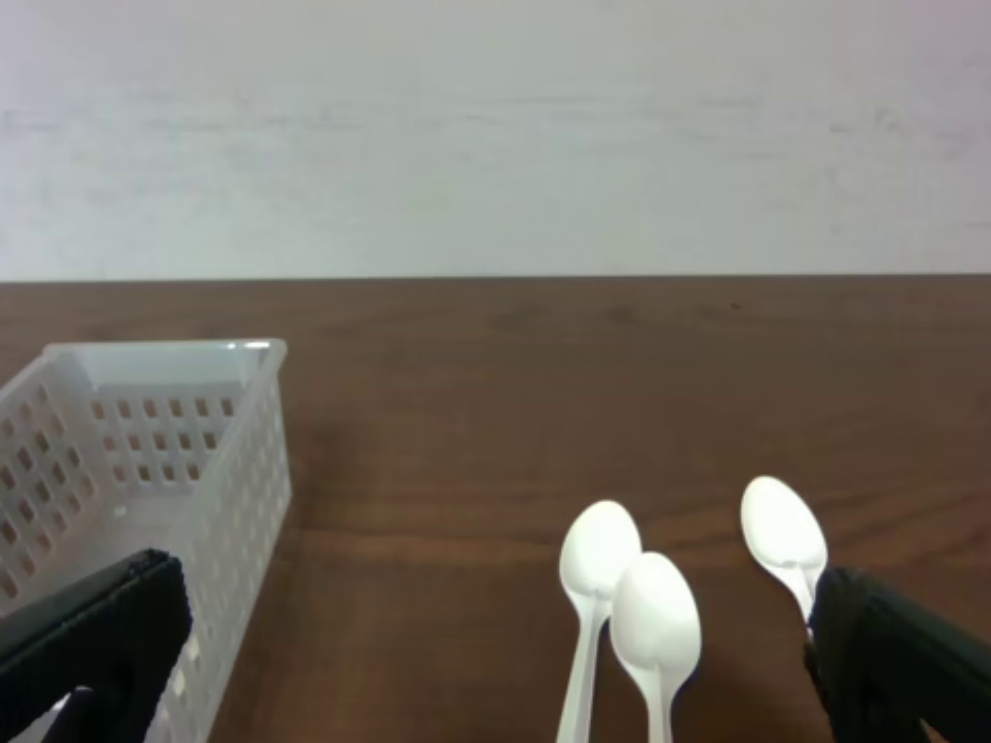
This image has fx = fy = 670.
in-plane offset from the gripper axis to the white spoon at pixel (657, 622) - Right: 3 inches and down: 6 inches.
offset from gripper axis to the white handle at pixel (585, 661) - Right: 1 inch and down: 6 inches.
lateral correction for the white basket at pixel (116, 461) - Left.
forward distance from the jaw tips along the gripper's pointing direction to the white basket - 9 inches.
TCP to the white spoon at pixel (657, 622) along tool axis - 6 inches.
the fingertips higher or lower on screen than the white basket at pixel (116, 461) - Lower.
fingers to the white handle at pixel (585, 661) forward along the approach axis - 5 inches.
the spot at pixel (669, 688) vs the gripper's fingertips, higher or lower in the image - Lower.
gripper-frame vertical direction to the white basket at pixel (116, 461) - Go down.
